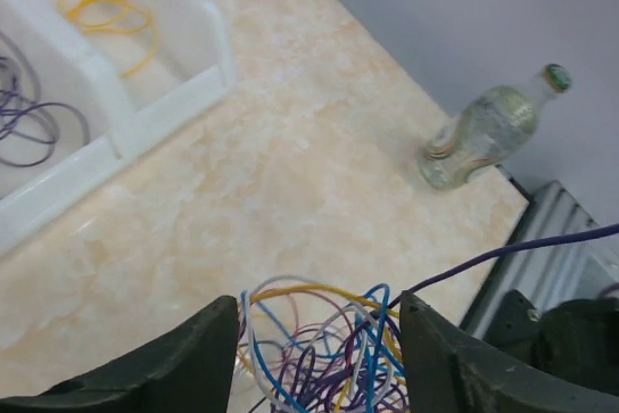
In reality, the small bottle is 6 cm wide.
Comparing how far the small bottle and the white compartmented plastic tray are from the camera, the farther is the small bottle.
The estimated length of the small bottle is 17 cm.
